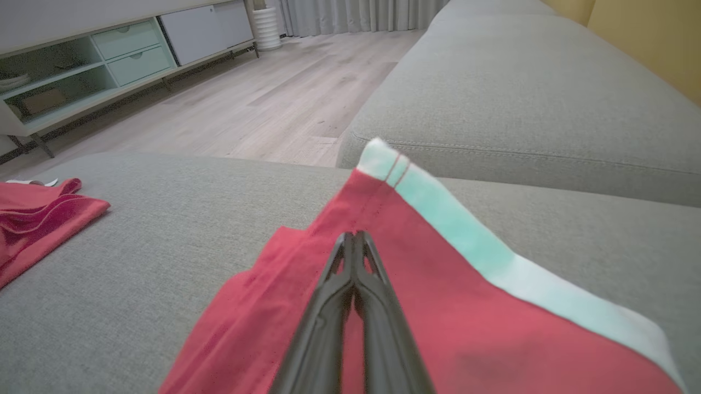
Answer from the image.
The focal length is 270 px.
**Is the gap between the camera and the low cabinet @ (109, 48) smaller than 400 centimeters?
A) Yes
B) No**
A) Yes

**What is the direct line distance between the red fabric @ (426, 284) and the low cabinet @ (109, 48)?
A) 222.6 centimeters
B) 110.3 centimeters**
A) 222.6 centimeters

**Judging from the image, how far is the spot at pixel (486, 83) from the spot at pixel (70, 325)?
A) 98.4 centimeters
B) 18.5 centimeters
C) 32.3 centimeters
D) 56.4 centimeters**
D) 56.4 centimeters

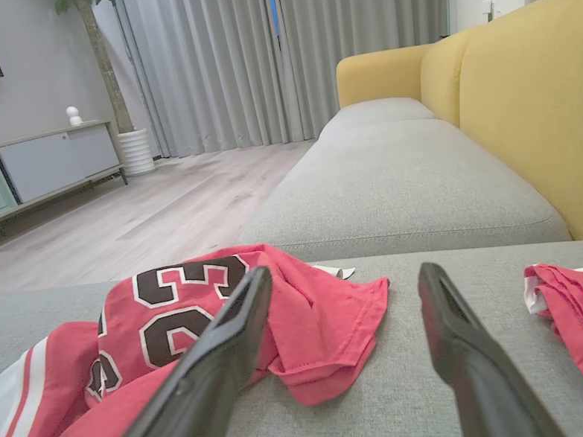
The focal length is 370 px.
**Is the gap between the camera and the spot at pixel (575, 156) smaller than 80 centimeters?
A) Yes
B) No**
A) Yes

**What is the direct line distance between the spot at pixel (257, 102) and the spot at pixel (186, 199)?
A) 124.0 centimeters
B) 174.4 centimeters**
B) 174.4 centimeters

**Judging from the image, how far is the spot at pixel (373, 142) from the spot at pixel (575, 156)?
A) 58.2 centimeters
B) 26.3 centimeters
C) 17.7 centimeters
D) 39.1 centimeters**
A) 58.2 centimeters

